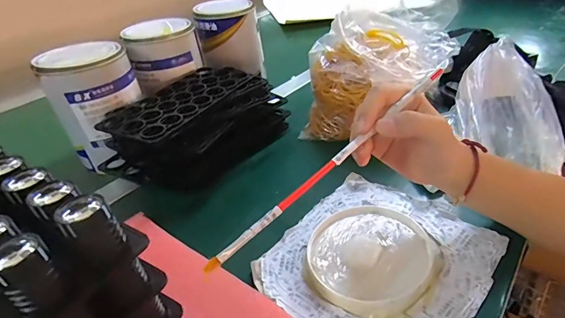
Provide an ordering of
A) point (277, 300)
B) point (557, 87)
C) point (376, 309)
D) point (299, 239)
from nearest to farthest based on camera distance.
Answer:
point (376, 309) < point (277, 300) < point (299, 239) < point (557, 87)

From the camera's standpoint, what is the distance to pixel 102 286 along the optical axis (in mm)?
213

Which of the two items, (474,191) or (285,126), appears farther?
(285,126)

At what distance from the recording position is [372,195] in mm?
434

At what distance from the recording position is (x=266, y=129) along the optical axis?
1.852 feet

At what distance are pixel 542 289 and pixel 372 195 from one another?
654mm

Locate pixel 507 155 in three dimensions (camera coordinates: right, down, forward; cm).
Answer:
(27.8, -0.4, 42.3)

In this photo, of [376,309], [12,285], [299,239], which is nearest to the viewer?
[12,285]

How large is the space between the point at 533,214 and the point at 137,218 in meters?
0.422

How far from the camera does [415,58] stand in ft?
1.658

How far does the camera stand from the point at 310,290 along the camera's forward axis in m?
0.340

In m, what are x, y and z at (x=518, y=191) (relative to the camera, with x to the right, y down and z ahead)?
(0.224, 0.031, 0.324)

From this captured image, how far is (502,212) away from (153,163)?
39.2 cm

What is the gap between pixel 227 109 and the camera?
19.69 inches

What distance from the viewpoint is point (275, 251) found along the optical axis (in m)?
0.387

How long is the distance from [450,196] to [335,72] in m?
0.233

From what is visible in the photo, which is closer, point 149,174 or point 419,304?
point 419,304

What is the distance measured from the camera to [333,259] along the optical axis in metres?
0.352

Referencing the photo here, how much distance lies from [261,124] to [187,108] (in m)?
0.118

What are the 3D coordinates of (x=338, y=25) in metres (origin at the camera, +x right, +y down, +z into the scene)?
(0.076, -0.178, 0.490)

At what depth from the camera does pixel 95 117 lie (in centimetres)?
50.7

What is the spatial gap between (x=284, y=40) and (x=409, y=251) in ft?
2.766

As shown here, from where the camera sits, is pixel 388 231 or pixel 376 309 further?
pixel 388 231
